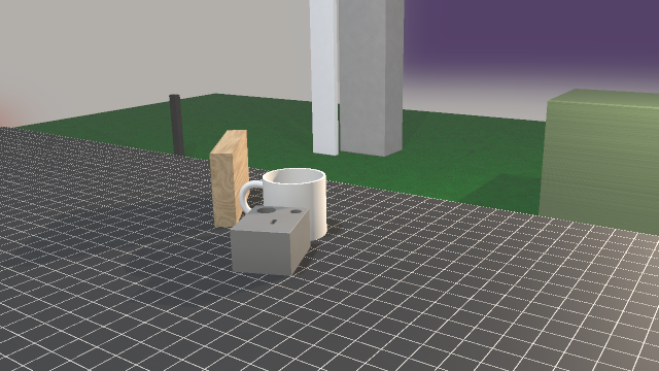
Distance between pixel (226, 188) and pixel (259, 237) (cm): 18
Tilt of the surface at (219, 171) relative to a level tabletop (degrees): 90
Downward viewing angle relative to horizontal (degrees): 16
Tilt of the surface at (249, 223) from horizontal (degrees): 0
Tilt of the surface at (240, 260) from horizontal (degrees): 90
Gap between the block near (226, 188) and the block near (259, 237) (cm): 8
